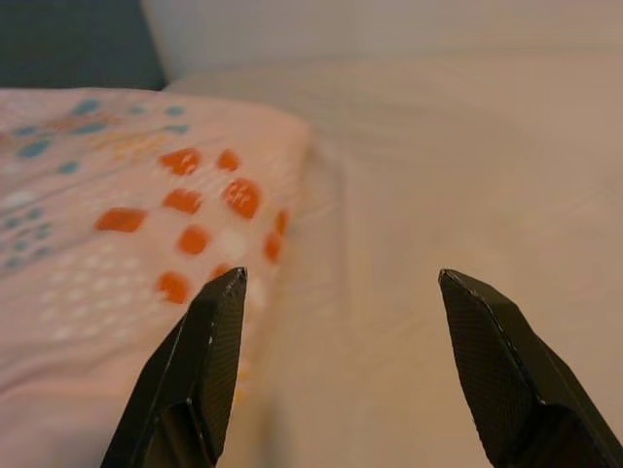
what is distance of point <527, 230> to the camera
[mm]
Its depth is about 385 mm.

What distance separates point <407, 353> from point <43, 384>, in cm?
I get 23.0 cm.

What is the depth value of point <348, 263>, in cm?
Point <348, 263> sits about 37.8 cm away.

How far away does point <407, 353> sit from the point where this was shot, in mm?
Roughly 298 mm.

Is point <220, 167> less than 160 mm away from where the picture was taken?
No

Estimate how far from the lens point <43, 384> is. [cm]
That's 18.8 cm.

